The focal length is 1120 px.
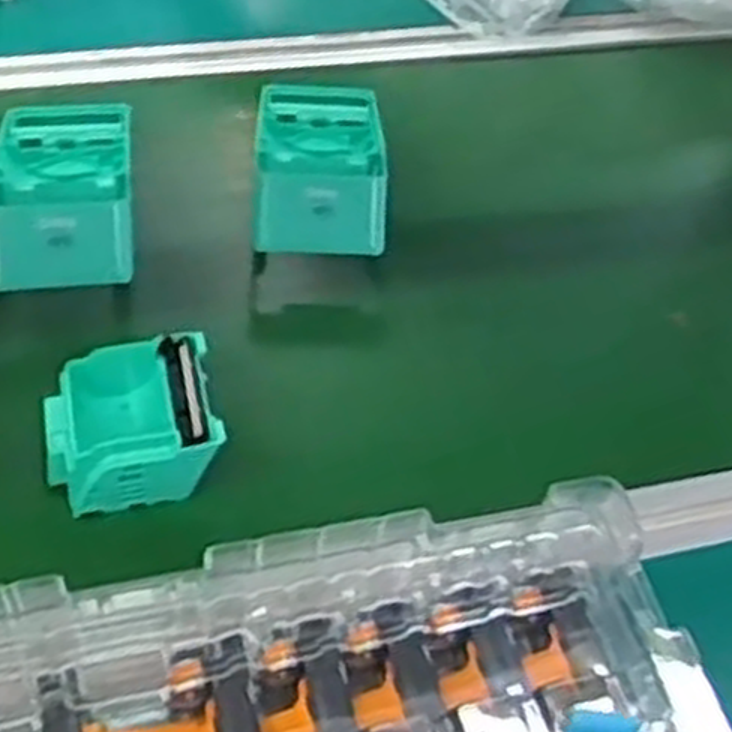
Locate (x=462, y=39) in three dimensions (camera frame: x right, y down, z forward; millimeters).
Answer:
(79, -266, 884)

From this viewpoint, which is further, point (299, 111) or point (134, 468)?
point (299, 111)

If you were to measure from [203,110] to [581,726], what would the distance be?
0.576 metres

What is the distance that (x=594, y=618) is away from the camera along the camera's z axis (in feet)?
1.478

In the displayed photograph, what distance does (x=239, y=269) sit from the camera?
68.1 cm

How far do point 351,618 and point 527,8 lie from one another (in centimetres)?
55.6

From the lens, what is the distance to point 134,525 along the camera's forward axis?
1.904 ft

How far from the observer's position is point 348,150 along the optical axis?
2.404 feet

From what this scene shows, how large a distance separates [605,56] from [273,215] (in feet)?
1.482

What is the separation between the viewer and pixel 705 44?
3.199ft

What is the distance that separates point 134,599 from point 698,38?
0.763m

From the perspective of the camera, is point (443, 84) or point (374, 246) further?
point (443, 84)

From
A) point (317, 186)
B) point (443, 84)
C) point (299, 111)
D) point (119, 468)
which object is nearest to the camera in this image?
point (119, 468)

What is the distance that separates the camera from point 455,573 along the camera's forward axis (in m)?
0.454

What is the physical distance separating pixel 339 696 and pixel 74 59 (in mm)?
550

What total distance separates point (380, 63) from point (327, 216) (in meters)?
0.267

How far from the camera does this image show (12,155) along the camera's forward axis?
2.318 feet

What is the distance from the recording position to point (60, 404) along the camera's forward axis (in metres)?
0.556

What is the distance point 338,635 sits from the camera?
442 millimetres

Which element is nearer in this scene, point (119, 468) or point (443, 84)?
point (119, 468)

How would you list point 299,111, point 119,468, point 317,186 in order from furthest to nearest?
point 299,111, point 317,186, point 119,468

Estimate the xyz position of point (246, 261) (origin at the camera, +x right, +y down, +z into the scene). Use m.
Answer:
(-0.072, -0.065, 0.684)

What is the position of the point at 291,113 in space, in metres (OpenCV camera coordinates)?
(-0.052, -0.179, 0.777)
